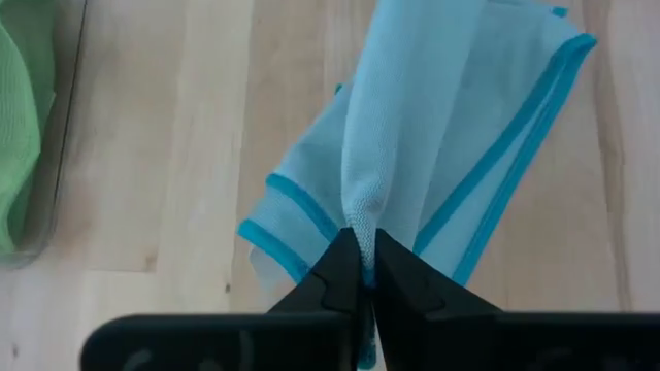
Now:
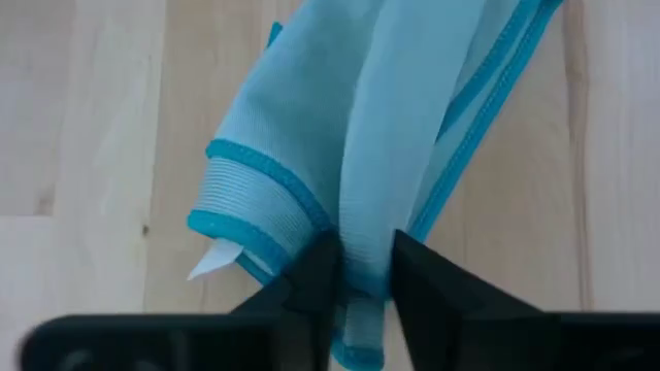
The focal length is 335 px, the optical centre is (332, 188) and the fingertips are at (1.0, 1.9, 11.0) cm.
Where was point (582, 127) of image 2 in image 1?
[619, 199]
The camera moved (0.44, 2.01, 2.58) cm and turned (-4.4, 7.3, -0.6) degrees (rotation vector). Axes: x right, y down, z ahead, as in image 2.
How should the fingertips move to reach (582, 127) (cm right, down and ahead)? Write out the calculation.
Match in image 1: (619, 199)
Lens distortion: small
With the camera's turn undone = (619, 199) rotated by (4.4, -7.3, 0.6) degrees = (552, 176)
Disparity in y = 176 − 127 = 49 px
Pixels from centre = 176 − 188 = -12 px
Depth = (focal length × move down − pixels from centre × move ahead) ÷ disparity = (335 × 2.01 − (-12) × 2.58) ÷ 49 = (673.35 − (-30.96)) ÷ 49 = 704.31 ÷ 49 = 14.4 cm
Right of the camera ≈ 10.9 cm
Down from the camera ≈ -2.7 cm
Offset = (right, down, depth) − fingertips = (10.9, -2.7, 14.4) − (1.0, 1.9, 11.0) = (9.9, -4.6, 3.4) cm
Is that point where the fingertips would close? no
